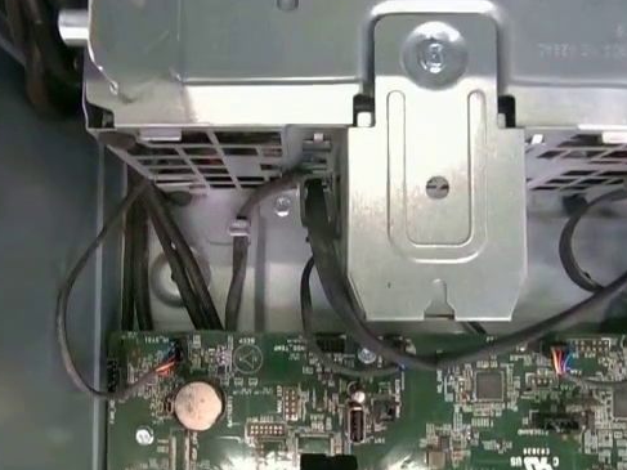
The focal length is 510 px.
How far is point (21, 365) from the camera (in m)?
0.153
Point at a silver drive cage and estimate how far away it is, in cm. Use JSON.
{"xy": [434, 152], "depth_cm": 13.7}
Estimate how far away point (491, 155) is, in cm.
13.7
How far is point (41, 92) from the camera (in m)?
0.150
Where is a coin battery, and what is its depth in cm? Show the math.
Pixel: (198, 404)
Edges: (180, 388), (215, 423)
Apparent span = √((215 − 180)² + (423 − 388)²) = 49 px
Real span ≈ 2.0 cm
Distance from the camera = focal length × real span / apparent span = 510 × 2.0 / 49 = 20.8 cm
